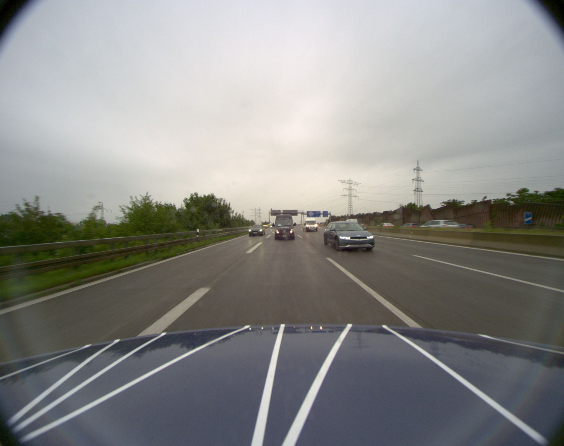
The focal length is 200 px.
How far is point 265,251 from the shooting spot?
11.9 meters

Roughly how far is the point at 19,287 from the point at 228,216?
3276 centimetres

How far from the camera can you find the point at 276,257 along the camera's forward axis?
9749mm

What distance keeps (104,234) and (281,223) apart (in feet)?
46.3

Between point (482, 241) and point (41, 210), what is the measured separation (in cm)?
2685

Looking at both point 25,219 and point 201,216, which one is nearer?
point 25,219

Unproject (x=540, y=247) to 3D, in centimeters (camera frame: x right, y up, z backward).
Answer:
(1056, -91, -812)

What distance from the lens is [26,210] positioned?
1305cm

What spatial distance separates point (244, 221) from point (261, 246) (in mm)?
47672

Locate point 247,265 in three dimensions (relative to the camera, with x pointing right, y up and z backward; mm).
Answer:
(-1463, -1646, -8194)

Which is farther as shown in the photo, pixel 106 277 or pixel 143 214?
pixel 143 214

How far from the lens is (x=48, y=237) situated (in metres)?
13.1

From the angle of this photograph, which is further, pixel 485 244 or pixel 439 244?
pixel 439 244

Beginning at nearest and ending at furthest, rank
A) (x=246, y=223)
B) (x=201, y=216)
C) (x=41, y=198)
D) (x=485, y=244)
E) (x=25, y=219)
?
(x=485, y=244)
(x=25, y=219)
(x=41, y=198)
(x=201, y=216)
(x=246, y=223)

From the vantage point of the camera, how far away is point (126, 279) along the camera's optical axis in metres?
6.55

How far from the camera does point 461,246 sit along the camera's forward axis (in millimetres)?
11577

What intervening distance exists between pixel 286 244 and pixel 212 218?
56.9 feet

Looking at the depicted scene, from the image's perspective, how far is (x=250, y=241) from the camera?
61.3 feet

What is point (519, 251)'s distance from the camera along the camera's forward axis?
8740 mm

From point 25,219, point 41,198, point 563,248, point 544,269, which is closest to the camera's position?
point 544,269

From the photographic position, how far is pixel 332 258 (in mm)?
9111

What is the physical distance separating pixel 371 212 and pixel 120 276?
252 feet

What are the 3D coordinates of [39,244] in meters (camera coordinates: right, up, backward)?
(-15.91, -1.27, -12.94)
